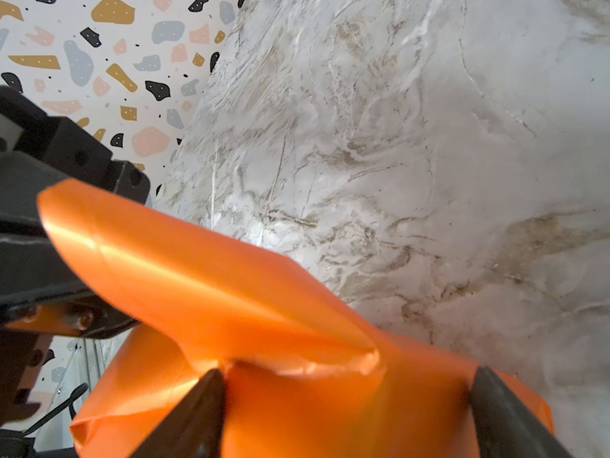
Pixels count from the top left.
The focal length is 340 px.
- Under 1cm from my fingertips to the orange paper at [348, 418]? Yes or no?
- no
